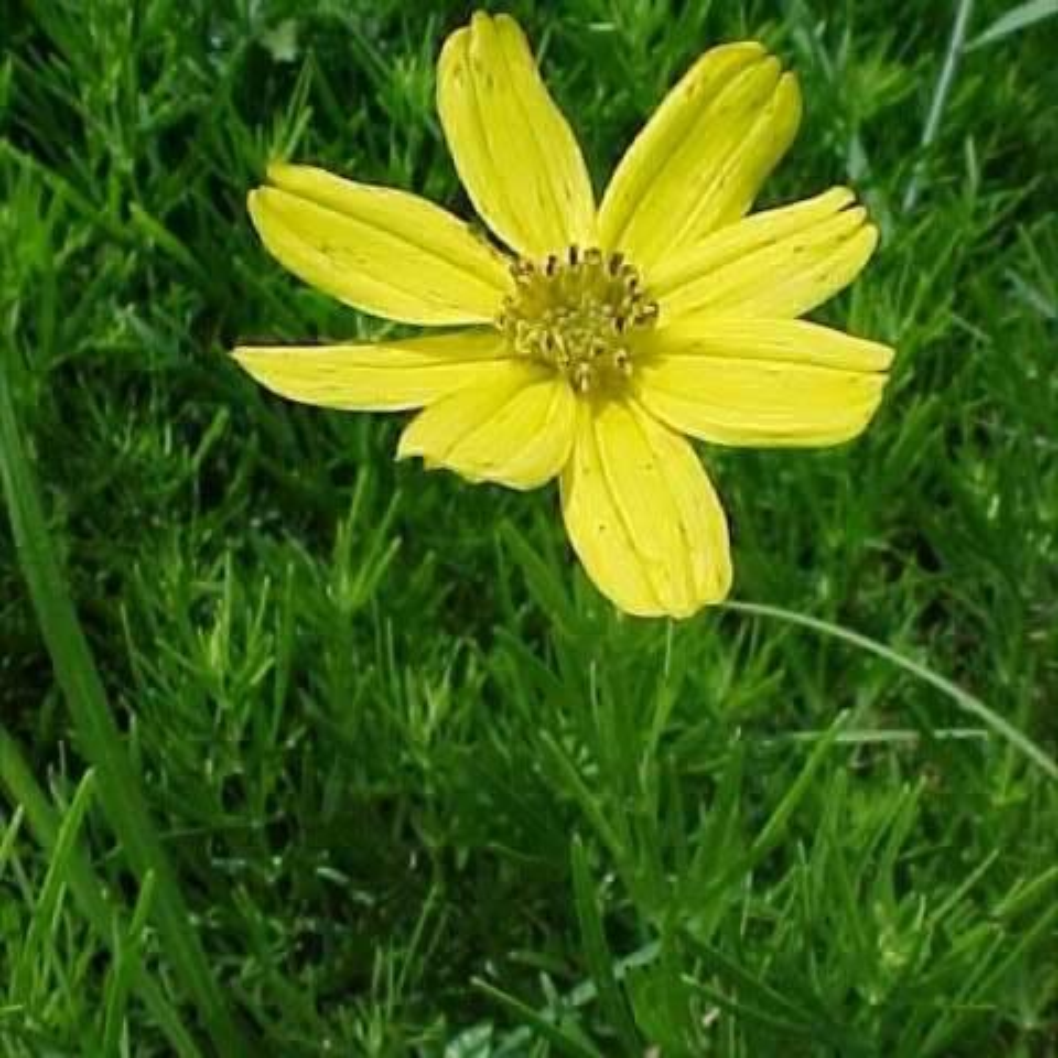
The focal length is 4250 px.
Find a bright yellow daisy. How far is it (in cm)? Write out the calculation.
Location: (589, 305)
Edges: (250, 208), (880, 389)
Size in pixels = √((880 − 250)² + (389 − 208)²) = 655 px
Physical size ≈ 4.7 cm
Distance from the camera = focal length × physical size / size in pixels = 4250 × 4.7 / 655 = 30.5 cm
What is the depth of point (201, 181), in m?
0.396
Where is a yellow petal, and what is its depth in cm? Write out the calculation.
Location: (378, 369)
Edges: (250, 373), (505, 362)
Size in pixels = √((505 − 250)² + (373 − 362)²) = 255 px
Physical size ≈ 1.7 cm
Distance from the camera = focal length × physical size / size in pixels = 4250 × 1.7 / 255 = 28.3 cm
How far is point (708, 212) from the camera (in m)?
0.312
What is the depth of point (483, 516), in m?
0.375
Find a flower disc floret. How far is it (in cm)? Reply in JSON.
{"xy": [578, 316], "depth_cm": 29.9}
